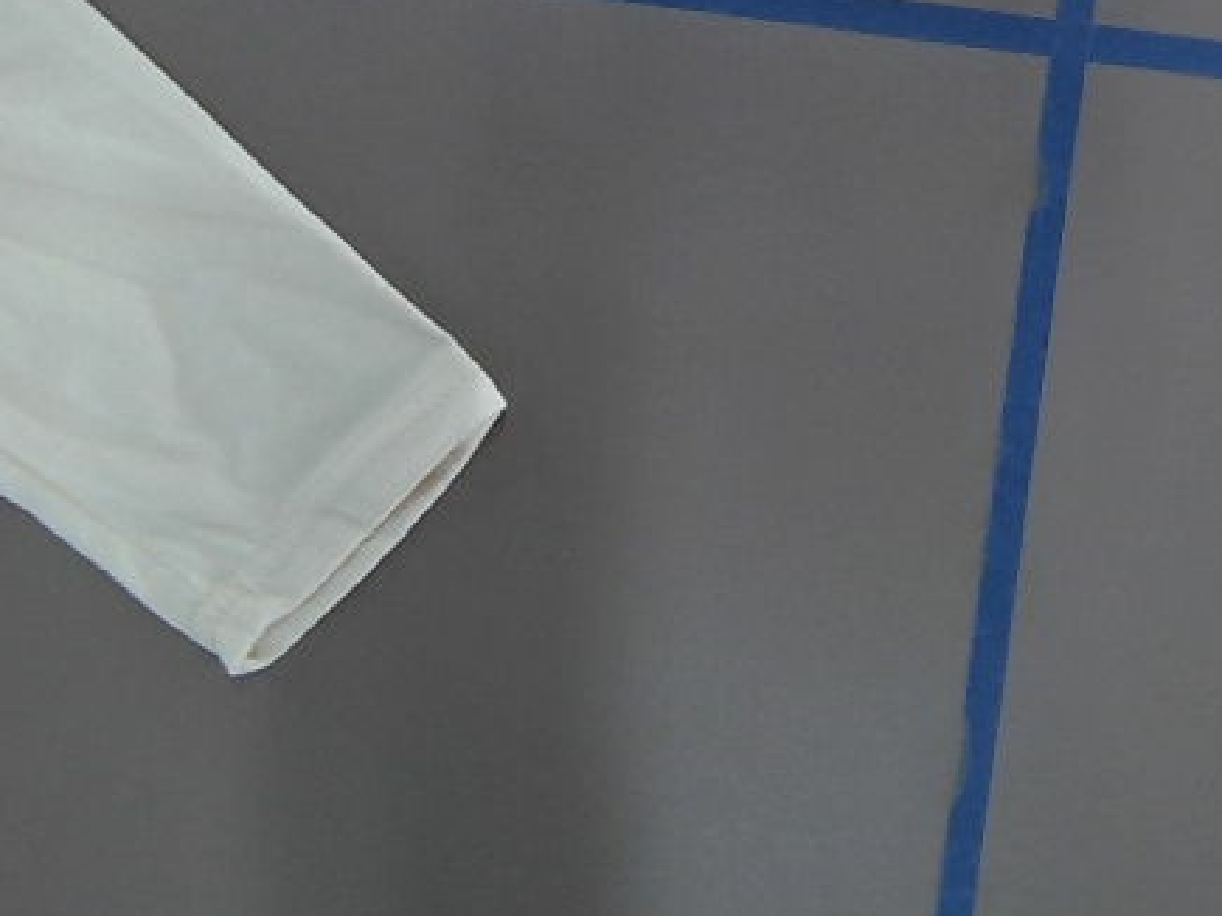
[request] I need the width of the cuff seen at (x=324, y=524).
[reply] 2.7 cm.
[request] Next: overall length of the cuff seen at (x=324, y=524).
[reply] 9.8 cm.
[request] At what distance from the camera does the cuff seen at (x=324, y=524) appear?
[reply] 33.1 cm.
